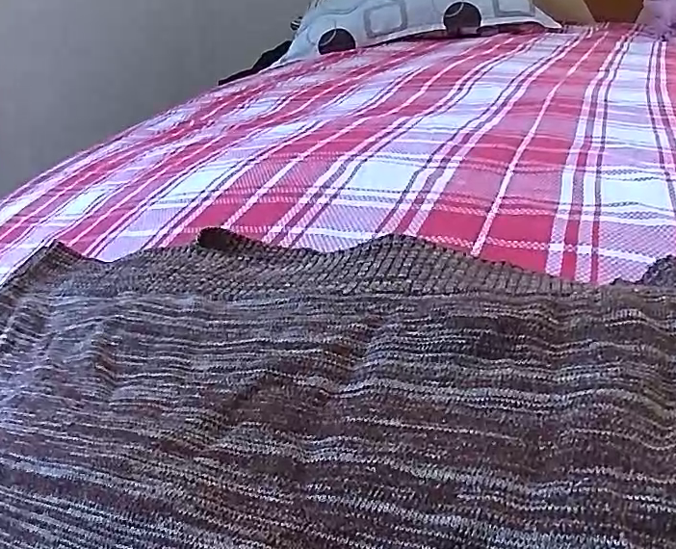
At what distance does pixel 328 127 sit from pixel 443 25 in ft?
2.564

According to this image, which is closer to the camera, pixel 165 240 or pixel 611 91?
pixel 165 240

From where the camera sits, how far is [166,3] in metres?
1.919

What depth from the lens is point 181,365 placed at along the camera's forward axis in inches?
8.56

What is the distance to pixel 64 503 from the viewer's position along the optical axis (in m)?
0.165

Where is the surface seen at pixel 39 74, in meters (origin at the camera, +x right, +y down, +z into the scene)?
(-0.893, -0.640, 1.526)

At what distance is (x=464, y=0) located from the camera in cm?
119.3

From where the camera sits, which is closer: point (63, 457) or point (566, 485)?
point (566, 485)

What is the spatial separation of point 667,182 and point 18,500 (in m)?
0.366

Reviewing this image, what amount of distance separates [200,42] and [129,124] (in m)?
0.442

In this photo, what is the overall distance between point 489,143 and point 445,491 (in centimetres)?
34.8

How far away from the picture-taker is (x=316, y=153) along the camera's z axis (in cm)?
46.8

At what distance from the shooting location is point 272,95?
0.867 meters

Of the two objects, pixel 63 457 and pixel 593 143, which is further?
pixel 593 143

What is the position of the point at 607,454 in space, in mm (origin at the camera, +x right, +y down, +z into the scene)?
(68, 44, 133)

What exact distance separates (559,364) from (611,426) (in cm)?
3.2

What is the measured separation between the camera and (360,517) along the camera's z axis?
0.136m

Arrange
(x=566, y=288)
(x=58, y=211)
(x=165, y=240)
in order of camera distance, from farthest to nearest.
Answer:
1. (x=58, y=211)
2. (x=165, y=240)
3. (x=566, y=288)

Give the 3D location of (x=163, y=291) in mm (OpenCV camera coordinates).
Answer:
(-86, 4, 282)

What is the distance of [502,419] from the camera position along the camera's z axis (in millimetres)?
155

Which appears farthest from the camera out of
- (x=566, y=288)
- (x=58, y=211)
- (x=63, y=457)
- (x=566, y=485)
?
(x=58, y=211)

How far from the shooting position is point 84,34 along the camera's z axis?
164.6 cm

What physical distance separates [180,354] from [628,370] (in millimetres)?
162
